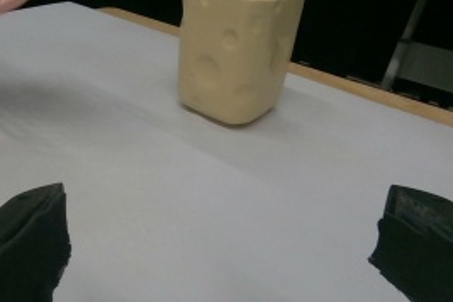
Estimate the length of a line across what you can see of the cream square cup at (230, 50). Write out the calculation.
Real size ≈ 9.6 cm
Endpoints: (180, 47), (290, 55)
Size in pixels = √((290 − 180)² + (55 − 47)²) = 110 px
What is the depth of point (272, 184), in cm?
27.6
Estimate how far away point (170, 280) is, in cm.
20.2
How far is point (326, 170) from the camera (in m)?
0.296
